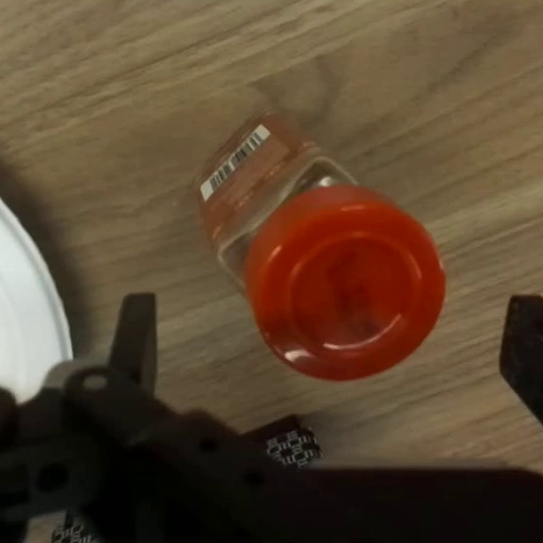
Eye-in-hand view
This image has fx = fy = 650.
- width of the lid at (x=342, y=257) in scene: 4 centimetres
